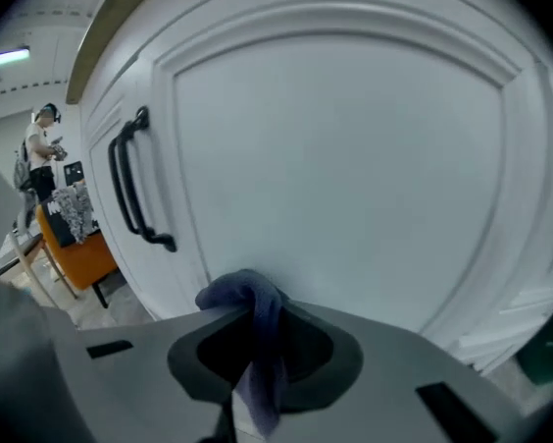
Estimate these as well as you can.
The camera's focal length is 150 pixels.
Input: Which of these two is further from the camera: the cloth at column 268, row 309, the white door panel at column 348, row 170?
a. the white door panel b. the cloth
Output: b
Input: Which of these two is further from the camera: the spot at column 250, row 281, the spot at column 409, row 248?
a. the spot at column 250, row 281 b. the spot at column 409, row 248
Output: a
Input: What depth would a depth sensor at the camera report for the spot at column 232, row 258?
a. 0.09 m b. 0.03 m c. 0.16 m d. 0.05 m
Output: a
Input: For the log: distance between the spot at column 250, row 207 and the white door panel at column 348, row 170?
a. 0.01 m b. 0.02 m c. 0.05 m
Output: c
